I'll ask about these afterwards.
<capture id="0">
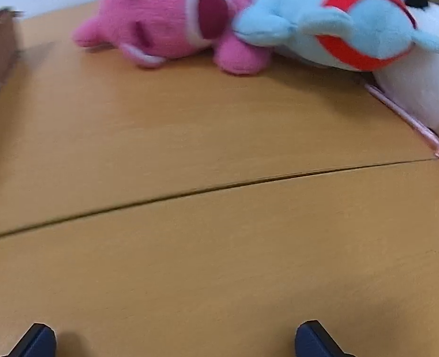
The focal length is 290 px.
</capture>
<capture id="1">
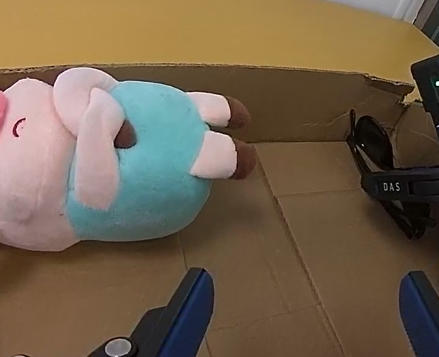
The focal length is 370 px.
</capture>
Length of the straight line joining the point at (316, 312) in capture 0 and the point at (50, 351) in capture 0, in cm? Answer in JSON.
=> {"result_cm": 10.6}
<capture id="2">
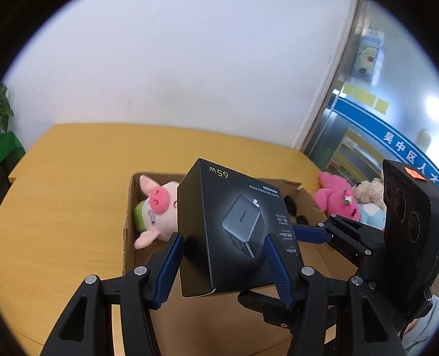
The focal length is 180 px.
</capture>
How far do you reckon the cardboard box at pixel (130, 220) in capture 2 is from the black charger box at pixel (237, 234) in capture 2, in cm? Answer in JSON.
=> {"result_cm": 19.2}
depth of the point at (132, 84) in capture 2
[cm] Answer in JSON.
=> {"result_cm": 57.4}
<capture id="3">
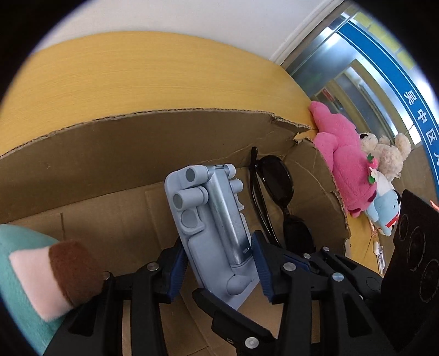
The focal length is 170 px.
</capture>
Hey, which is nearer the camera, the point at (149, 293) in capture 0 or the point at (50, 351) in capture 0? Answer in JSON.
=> {"result": "point at (50, 351) in capture 0"}
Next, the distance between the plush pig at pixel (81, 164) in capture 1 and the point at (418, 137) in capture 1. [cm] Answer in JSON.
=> {"result_cm": 33.4}
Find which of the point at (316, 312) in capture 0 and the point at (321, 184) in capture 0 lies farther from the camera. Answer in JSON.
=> {"result": "point at (321, 184) in capture 0"}
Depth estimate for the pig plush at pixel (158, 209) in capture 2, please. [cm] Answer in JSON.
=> {"result_cm": 24.8}
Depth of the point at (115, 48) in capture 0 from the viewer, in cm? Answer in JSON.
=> {"result_cm": 31.7}
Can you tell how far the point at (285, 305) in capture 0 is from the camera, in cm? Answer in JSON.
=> {"result_cm": 10.7}
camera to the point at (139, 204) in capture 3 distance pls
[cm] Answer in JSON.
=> {"result_cm": 13.2}
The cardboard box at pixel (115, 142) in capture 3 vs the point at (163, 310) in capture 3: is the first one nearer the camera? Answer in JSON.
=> {"result": true}
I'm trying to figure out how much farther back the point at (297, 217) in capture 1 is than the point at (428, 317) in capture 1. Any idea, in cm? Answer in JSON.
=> {"result_cm": 22.4}
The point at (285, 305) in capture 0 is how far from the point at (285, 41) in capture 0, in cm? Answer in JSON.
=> {"result_cm": 19.6}
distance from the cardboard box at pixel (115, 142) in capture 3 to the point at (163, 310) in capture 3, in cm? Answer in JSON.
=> {"result_cm": 12.9}
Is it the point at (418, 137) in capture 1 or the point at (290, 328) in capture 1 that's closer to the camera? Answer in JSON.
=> {"result": "point at (290, 328) in capture 1"}
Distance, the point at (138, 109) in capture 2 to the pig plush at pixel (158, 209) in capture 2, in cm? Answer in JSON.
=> {"result_cm": 58.1}
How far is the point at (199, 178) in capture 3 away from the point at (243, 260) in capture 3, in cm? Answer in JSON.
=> {"result_cm": 5.9}
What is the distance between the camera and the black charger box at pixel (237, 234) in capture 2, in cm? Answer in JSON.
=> {"result_cm": 11.2}
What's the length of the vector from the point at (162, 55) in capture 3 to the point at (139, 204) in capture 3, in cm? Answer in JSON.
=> {"result_cm": 30.2}
